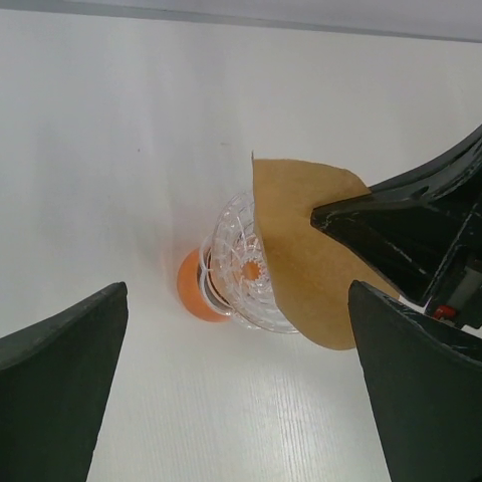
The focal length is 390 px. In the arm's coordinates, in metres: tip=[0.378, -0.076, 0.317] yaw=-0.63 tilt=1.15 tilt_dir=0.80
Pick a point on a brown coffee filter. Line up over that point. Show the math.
Brown coffee filter: pixel (313, 270)
Spot straight below the gripper: (164, 326)
Gap right in the image ≈ 0.063 m
Gap up in the image ≈ 0.022 m
Image right, in the arm's axes = (cos(yaw), sin(yaw)) = (cos(-0.63), sin(-0.63)) = (0.808, -0.589)
Image up, in the arm's axes = (-sin(yaw), cos(yaw)) = (0.589, 0.808)
Move = gap right · image right + gap up · image up = 0.063 · (0.808, -0.589) + 0.022 · (0.589, 0.808) = (0.064, -0.019) m
Goal = tip + move = (0.378, -0.076) + (0.064, -0.019) = (0.442, -0.095) m
Length of the move = √(0.064² + (-0.019)²) = 0.067 m
Already lined up (within 0.02 m)? 0.067 ≥ 0.02, so no
